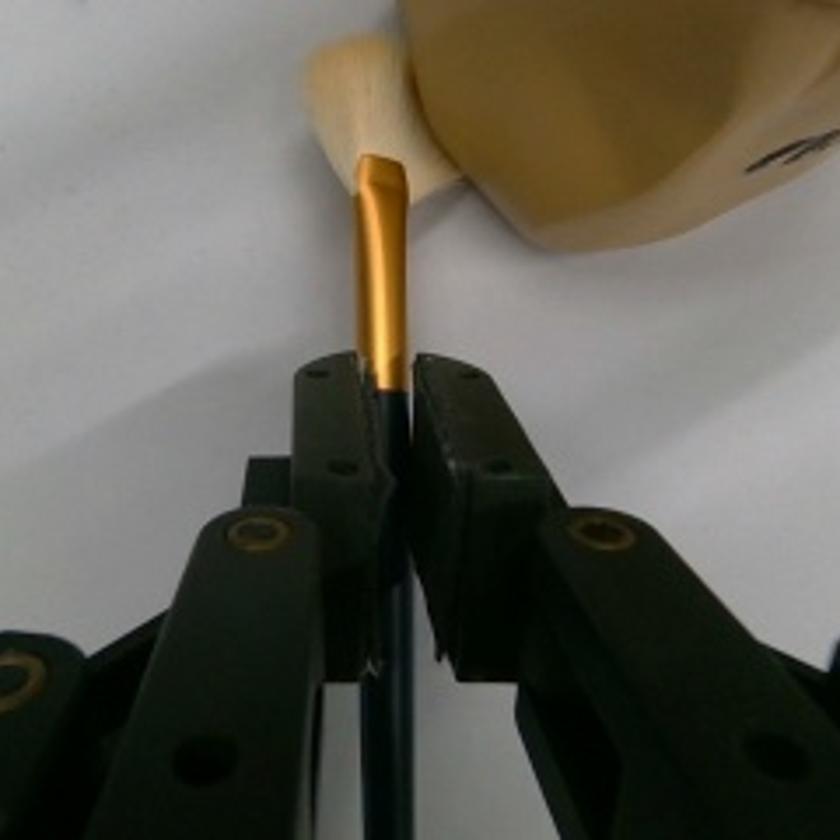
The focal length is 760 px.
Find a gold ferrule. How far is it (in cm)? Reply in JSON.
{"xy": [379, 201], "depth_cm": 10.0}
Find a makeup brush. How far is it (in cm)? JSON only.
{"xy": [383, 155], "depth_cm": 10.2}
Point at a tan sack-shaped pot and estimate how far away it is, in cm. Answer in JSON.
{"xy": [621, 113], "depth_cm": 8.8}
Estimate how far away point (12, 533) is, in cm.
11.5
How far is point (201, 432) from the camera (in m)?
0.12
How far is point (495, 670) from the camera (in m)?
0.08
